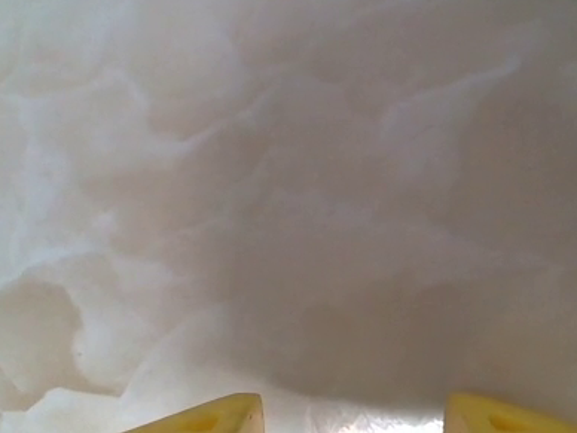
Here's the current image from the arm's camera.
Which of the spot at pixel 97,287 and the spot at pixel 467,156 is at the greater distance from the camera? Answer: The spot at pixel 97,287.
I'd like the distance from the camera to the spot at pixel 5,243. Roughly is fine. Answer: 12 centimeters.
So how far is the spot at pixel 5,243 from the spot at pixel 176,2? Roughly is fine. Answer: 6 centimeters.
